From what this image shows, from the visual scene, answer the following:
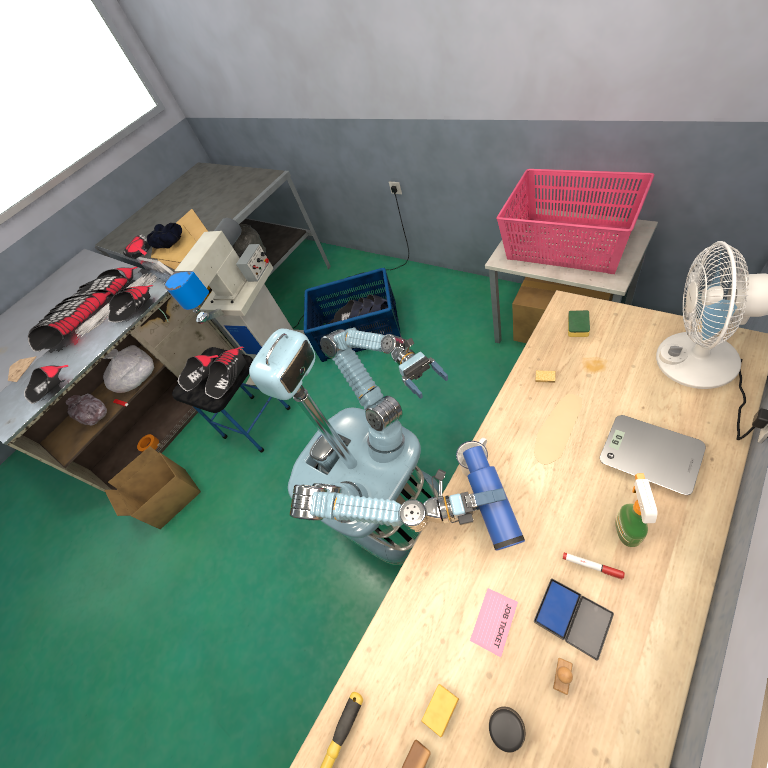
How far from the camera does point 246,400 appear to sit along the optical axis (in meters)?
2.914

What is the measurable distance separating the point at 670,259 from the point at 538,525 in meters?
1.823

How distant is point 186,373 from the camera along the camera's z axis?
95.55 inches

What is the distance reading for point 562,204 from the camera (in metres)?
2.279

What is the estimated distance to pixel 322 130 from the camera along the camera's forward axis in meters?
2.786

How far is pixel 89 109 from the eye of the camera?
2.946 metres

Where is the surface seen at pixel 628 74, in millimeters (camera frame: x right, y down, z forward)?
(980, -1241, 1700)

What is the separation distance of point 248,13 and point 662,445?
3.019m

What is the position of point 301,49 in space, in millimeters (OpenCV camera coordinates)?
(-469, -1901, 2410)

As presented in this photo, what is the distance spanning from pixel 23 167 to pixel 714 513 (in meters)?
3.994

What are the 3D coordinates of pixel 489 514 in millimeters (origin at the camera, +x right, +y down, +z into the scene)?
(259, 321, 1042)

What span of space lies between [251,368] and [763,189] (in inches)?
84.89

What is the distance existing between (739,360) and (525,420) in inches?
24.53

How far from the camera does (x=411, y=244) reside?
317.4 centimetres

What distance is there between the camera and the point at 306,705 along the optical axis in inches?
70.76

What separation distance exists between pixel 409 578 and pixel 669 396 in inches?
35.73

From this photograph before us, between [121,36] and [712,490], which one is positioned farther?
[121,36]

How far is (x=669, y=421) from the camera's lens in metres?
1.192

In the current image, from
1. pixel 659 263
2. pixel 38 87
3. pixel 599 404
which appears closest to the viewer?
pixel 599 404

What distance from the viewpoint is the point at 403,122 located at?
2416 millimetres

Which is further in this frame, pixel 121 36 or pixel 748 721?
pixel 121 36

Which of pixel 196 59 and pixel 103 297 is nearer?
pixel 103 297

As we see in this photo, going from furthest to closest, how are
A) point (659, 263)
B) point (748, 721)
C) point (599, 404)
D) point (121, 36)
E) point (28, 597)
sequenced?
point (121, 36) → point (28, 597) → point (659, 263) → point (599, 404) → point (748, 721)
